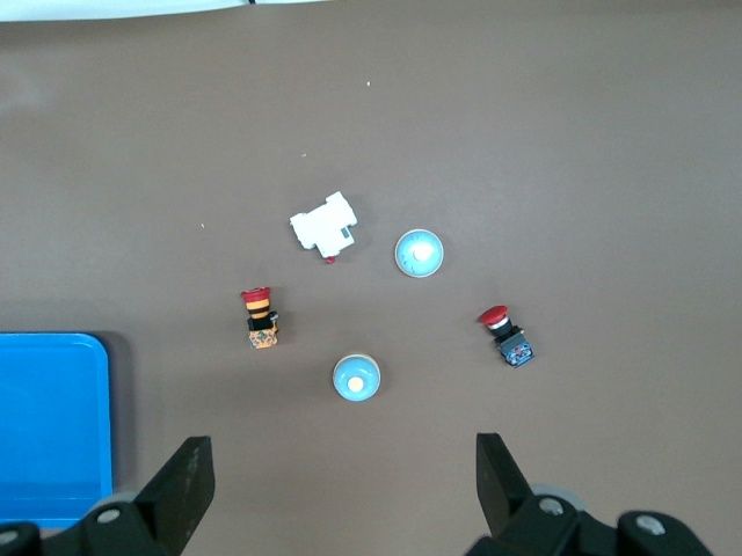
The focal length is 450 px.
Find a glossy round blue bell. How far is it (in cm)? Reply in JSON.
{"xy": [419, 251], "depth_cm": 56.9}
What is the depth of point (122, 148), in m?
0.602
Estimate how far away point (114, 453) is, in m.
0.621
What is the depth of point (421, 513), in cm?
62.2
